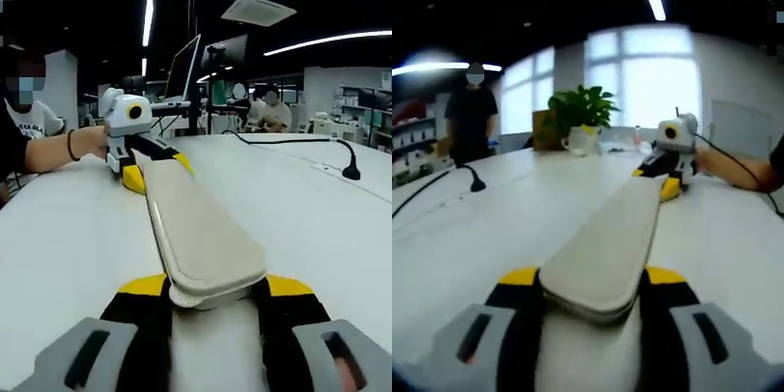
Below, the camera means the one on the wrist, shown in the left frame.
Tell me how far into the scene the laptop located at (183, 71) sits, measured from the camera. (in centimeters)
The laptop located at (183, 71) sits about 62.3 cm away.
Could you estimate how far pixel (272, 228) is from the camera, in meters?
Close to 0.181 m.
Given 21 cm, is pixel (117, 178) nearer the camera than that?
no
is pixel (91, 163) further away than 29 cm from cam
yes
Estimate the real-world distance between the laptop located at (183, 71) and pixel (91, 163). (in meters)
Around 0.457 m.
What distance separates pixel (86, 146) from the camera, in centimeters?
Estimated at 35.1 cm.
